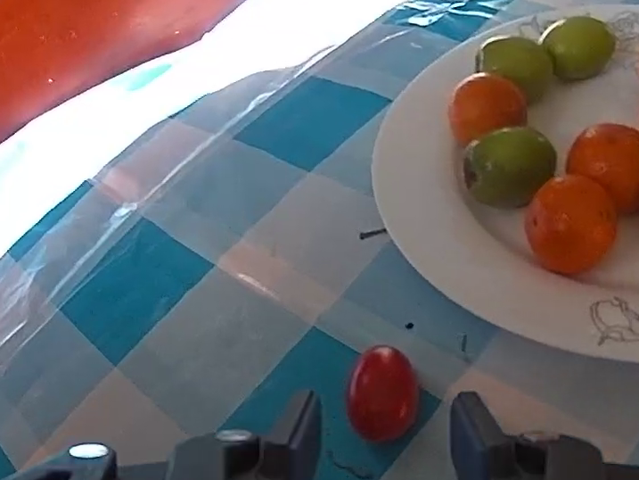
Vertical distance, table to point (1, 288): 0 centimeters
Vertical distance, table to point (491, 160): 3 centimeters
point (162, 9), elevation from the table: 3 centimeters
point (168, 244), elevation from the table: 0 centimeters
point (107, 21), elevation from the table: 4 centimeters
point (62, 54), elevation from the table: 4 centimeters
